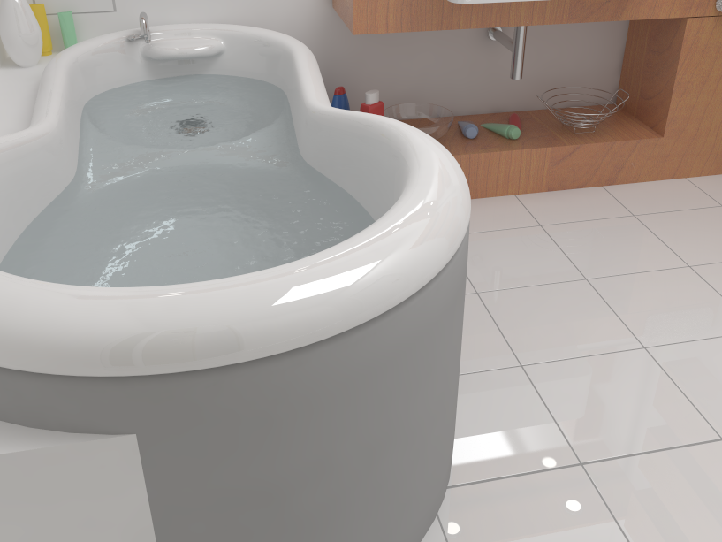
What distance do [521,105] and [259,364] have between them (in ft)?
7.20

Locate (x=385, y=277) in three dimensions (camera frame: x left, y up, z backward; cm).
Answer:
(-3, -1, -109)

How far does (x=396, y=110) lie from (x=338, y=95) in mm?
244

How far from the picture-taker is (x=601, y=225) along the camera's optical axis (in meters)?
2.52

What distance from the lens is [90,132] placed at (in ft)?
6.73

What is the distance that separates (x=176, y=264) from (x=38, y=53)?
1230mm

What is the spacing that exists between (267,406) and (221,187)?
0.83 metres

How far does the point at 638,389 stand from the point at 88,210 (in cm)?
131

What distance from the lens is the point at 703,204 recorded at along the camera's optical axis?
2648mm

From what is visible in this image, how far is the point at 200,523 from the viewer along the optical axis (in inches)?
44.4

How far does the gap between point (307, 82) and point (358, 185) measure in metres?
0.44

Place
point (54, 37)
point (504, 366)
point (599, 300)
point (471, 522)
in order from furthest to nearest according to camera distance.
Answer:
point (54, 37) → point (599, 300) → point (504, 366) → point (471, 522)

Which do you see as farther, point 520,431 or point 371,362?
point 520,431

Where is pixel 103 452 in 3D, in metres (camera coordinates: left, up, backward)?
(0.33, -0.24, -1.03)

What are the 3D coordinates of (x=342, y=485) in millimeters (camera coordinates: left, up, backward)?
(28, -326, -1198)

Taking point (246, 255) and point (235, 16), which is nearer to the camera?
point (246, 255)

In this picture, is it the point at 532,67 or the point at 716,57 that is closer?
the point at 716,57

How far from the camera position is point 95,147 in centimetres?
198

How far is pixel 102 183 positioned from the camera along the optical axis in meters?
1.80

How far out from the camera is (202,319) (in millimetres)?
983

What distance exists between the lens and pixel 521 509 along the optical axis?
1.54 m

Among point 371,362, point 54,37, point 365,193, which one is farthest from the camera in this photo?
point 54,37

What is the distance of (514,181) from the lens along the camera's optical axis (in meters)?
2.69
